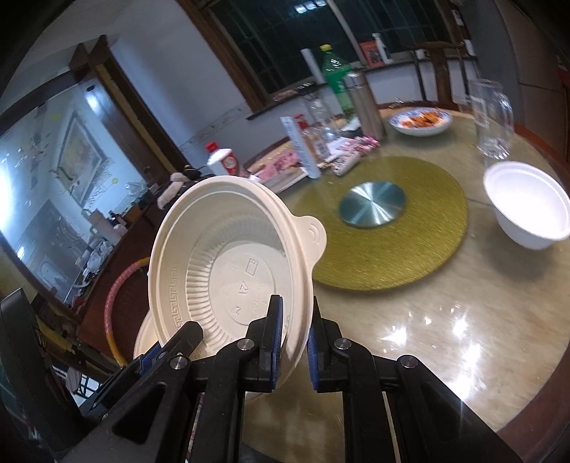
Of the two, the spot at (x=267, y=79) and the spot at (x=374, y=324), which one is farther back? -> the spot at (x=267, y=79)
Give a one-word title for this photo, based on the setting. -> Tabletop
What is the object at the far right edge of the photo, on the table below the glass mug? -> It is a white bowl.
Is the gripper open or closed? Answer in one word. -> Closed
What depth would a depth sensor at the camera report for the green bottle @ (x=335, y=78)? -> ~568 mm
